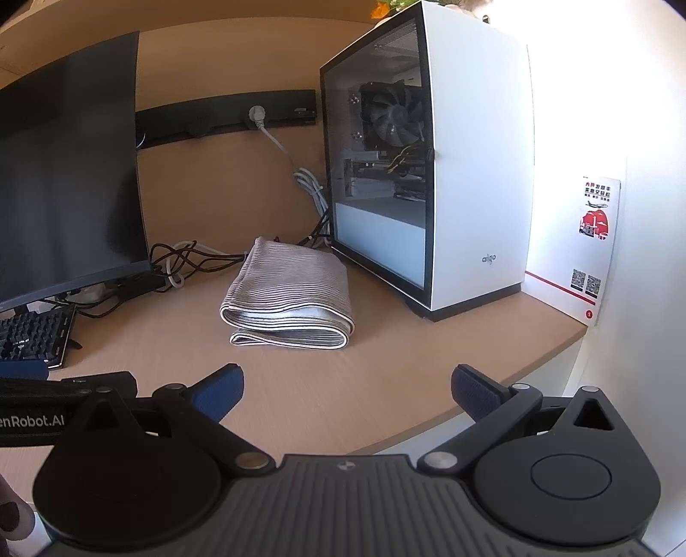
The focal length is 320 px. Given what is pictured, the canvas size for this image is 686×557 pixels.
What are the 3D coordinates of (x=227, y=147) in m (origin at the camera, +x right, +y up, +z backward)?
(-0.252, 0.296, -0.603)

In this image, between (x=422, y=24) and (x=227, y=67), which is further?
(x=227, y=67)

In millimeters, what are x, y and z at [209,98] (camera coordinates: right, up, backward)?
(-281, 385, -538)

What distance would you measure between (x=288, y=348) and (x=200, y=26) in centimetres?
68.1

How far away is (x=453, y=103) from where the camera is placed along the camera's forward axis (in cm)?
33.1

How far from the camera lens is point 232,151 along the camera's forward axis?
2.010ft

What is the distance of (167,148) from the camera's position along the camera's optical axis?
1.805 ft

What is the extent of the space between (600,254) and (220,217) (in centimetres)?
70.3

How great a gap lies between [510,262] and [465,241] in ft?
0.400

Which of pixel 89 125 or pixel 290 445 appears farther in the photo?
pixel 89 125

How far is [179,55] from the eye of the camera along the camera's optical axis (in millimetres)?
480

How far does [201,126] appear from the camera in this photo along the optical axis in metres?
0.547

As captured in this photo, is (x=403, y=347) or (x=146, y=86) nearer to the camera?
(x=403, y=347)

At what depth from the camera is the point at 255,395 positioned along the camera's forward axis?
308 mm

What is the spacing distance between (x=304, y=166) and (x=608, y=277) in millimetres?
626

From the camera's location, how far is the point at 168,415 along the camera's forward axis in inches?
2.69

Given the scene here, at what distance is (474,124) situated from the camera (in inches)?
14.05

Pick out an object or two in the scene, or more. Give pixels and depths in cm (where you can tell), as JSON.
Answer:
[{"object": "cables", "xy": [189, 262]}, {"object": "desk", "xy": [386, 386], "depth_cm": 32.1}, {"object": "PC case", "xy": [472, 163], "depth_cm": 37.5}]
